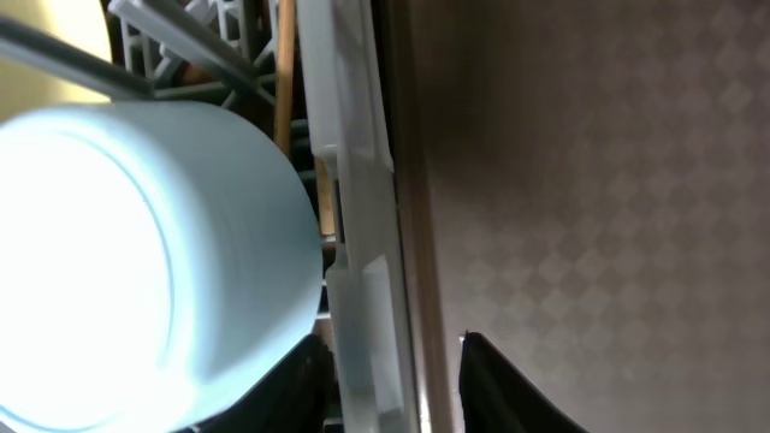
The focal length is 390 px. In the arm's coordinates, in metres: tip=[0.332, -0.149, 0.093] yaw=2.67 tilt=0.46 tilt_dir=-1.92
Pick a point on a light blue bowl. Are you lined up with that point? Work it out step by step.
Light blue bowl: pixel (132, 251)
Going straight down, the gripper lands at: (397, 288)
Offset right in the picture ≈ -0.064 m
Offset up in the picture ≈ 0.025 m
Picture right, in the arm's axes = (cos(yaw), sin(yaw)) = (cos(2.67), sin(2.67)) = (-0.891, 0.454)
Picture up, in the arm's axes = (-sin(yaw), cos(yaw)) = (-0.454, -0.891)
Move = offset right × picture right + offset up × picture up = -0.064 × (-0.891, 0.454) + 0.025 × (-0.454, -0.891) = (0.046, -0.051) m
Target = tip + move = (0.332, -0.149) + (0.046, -0.051) = (0.378, -0.200) m
Length of the move = √(0.046² + (-0.051)²) = 0.069 m
Lined up (within 0.02 m)? 0.069 ≥ 0.02, so no
